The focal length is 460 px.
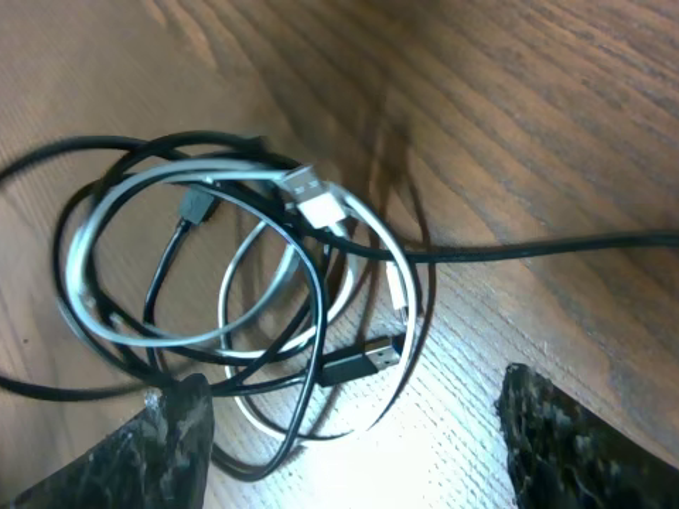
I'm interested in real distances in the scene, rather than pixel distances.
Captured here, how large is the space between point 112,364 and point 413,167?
0.710 feet

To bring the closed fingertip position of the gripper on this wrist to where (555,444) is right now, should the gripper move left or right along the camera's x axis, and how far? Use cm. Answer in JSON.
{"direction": "right", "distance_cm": 3.4}

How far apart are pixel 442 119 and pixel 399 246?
56mm

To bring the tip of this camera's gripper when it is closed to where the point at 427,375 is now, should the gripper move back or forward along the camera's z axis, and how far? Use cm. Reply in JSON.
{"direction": "forward", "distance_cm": 8.7}

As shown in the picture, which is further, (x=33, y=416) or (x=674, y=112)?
(x=33, y=416)

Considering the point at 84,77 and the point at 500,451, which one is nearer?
the point at 500,451

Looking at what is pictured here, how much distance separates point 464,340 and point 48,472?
0.305 metres

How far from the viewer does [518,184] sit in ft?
0.559

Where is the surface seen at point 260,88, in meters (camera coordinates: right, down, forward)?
(-0.041, -0.088, 0.242)

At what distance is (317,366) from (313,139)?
10.6 cm

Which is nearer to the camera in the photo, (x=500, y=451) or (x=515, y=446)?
(x=515, y=446)

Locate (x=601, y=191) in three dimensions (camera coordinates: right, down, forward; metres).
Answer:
(0.090, -0.022, 0.156)

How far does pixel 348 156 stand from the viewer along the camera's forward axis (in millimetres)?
210

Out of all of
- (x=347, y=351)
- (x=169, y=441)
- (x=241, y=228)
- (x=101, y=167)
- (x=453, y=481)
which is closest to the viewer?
(x=169, y=441)

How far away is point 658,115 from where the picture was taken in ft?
0.489

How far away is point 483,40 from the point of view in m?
0.182

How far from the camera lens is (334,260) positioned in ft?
0.683

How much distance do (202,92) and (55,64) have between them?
0.578 feet

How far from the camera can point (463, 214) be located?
0.591 feet

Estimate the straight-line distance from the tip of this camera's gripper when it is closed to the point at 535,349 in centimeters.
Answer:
9.6

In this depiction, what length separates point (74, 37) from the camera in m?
0.345

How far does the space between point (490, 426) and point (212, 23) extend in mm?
255

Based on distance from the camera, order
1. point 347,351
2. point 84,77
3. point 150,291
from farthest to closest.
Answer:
point 84,77 > point 150,291 > point 347,351

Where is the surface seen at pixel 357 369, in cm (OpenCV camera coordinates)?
(0.7, 4.8, 19.0)

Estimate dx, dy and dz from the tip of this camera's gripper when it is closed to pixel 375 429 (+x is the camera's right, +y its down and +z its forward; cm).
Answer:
(1.4, 3.9, 9.7)

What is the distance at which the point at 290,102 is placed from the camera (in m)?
0.230

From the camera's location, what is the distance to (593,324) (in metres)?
0.154
